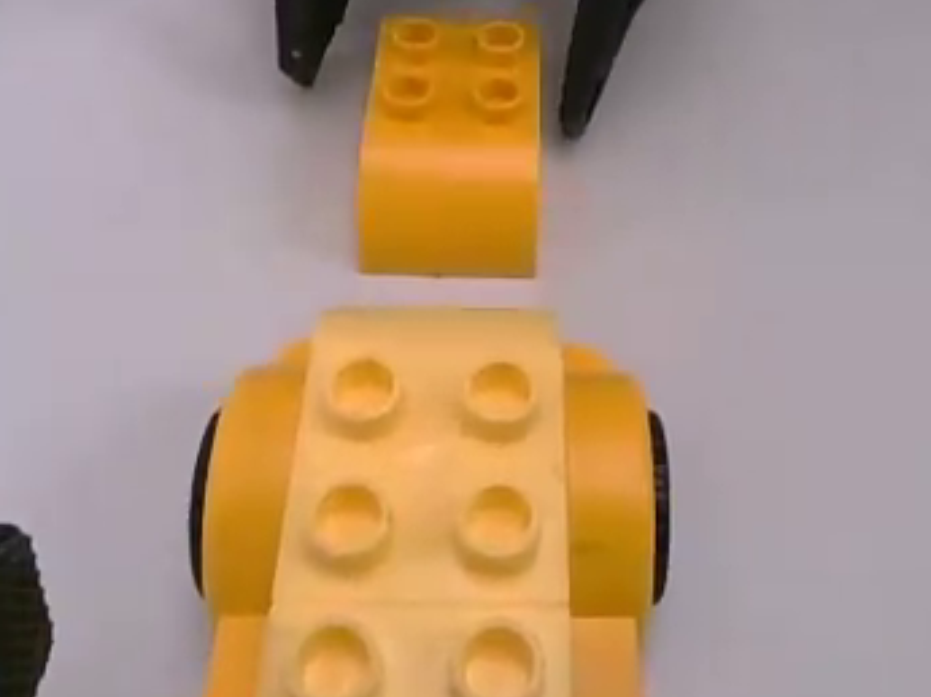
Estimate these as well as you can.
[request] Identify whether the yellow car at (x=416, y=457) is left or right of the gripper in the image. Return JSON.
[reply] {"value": "left"}
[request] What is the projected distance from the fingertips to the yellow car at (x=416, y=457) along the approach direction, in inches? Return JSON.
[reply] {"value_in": 1.1}
